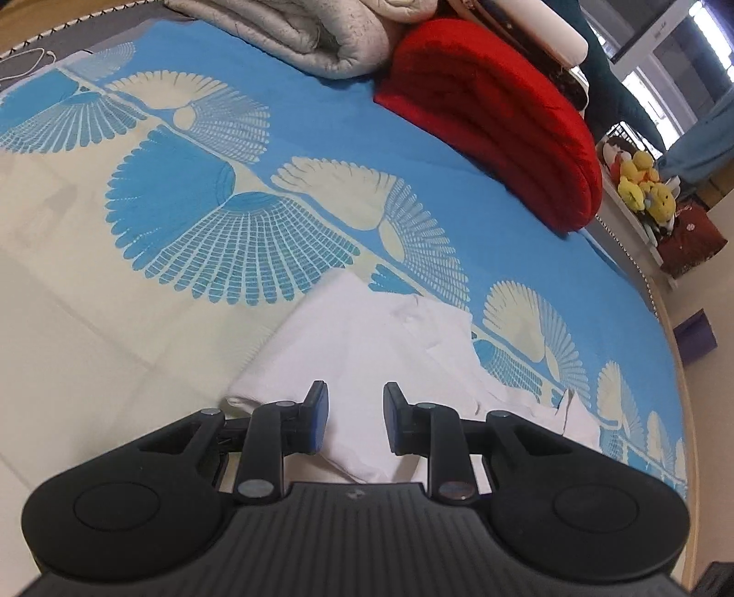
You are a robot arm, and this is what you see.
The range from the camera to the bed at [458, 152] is 64.3 centimeters.
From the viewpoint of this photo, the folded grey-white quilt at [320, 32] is 48.4 centimeters away.
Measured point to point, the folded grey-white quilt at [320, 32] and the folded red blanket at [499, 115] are 37.5 centimeters apart.
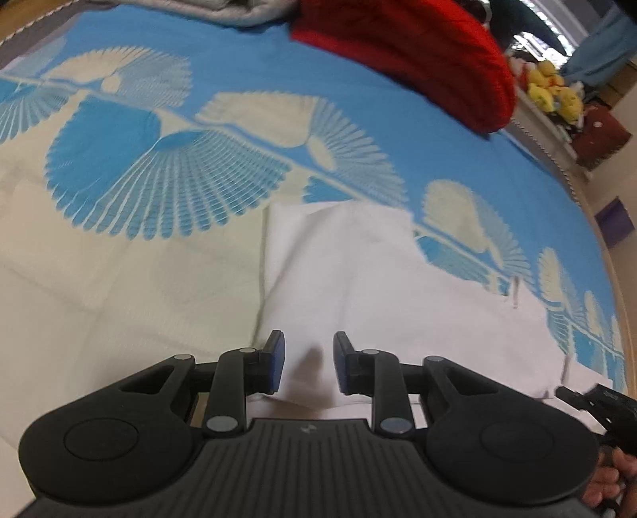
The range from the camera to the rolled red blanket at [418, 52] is 47.8 centimeters.
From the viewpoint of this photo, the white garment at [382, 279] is 27.6 centimeters away.
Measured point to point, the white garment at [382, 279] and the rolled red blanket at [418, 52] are 53.6 centimeters apart.
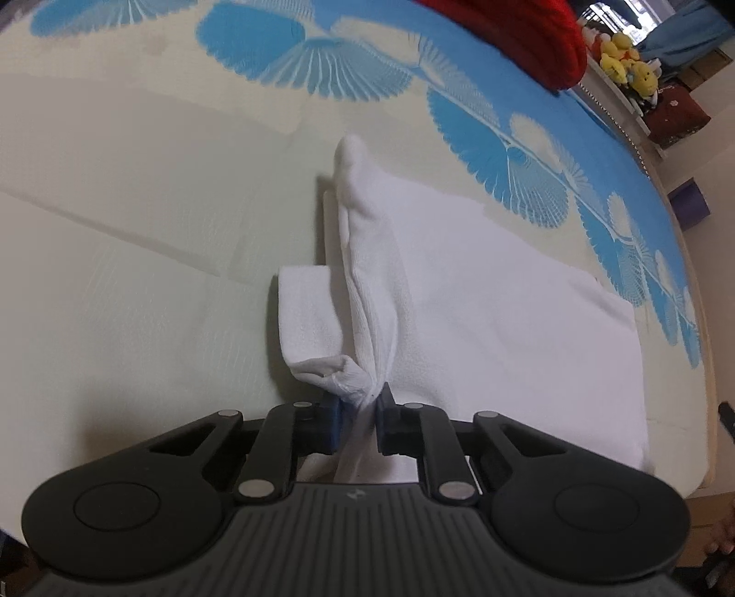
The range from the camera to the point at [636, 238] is 59.7 centimeters.
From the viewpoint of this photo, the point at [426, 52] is 41.5 centimeters away.
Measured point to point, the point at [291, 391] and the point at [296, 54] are 33.6 centimeters apart.
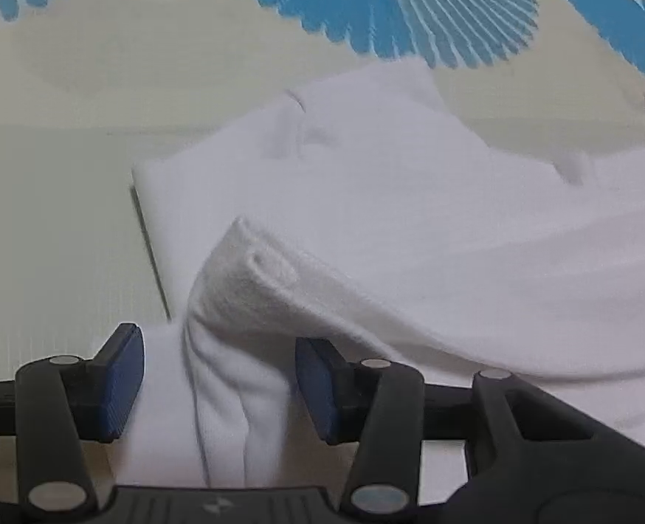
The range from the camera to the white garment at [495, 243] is 23.3 centimeters.
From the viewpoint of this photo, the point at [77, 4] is 24.3 centimeters away.
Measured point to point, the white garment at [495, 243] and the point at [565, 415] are 15.4 centimeters apart.
